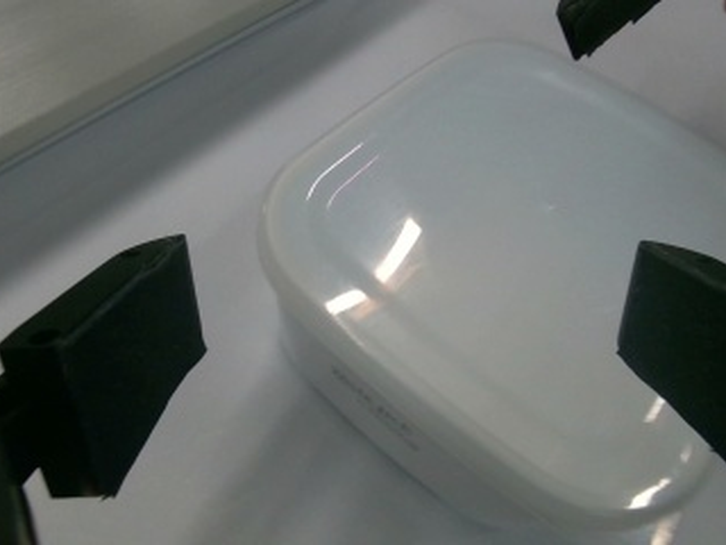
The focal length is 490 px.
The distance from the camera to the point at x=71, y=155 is 19.9 cm.
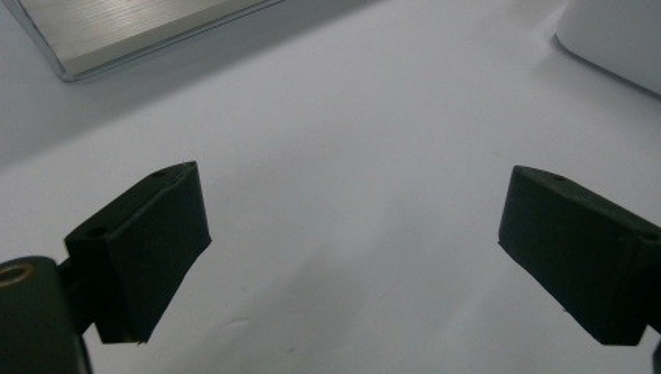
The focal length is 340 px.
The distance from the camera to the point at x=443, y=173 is 17.3 cm.
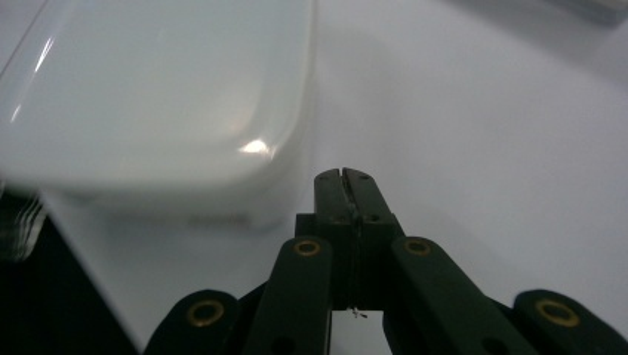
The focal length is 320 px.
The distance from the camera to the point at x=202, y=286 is 14.6 cm.
